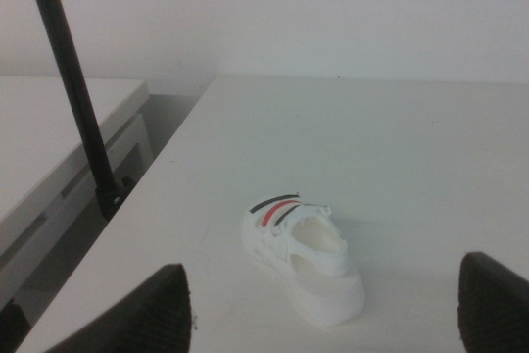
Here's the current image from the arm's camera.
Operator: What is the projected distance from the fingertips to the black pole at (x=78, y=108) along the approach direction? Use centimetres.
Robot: 34.3 centimetres
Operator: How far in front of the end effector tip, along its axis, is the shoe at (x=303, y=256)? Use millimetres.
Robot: 146 millimetres
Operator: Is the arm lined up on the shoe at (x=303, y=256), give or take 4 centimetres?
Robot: Nope
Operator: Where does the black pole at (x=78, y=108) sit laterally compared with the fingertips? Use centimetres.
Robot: Left 23.9 centimetres
